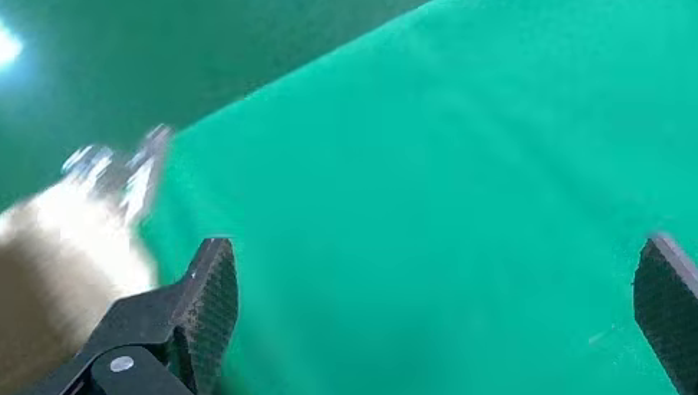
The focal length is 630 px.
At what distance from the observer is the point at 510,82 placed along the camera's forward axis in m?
0.515

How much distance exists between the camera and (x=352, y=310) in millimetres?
436

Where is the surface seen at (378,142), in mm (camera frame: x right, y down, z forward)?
(24, -42, 487)

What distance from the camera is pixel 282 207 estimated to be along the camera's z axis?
0.463 m

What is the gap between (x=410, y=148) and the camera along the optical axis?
0.486 metres

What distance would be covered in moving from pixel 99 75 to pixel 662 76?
0.462 meters

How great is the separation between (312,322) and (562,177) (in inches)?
8.87

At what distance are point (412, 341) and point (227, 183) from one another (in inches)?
6.98

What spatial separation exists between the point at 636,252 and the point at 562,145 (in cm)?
10.2

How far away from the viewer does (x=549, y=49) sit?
20.84 inches

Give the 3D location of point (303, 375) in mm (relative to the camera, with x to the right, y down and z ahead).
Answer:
(-30, 120, 418)

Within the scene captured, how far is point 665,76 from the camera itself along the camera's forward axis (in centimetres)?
52.6

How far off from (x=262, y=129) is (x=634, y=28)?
0.339 meters

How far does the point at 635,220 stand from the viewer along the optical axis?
1.554 ft

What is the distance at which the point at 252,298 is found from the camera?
0.437 meters

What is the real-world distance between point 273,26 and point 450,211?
211mm

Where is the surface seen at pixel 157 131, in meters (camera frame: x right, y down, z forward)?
(-0.143, -0.049, 0.485)

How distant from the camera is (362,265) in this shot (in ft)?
1.473
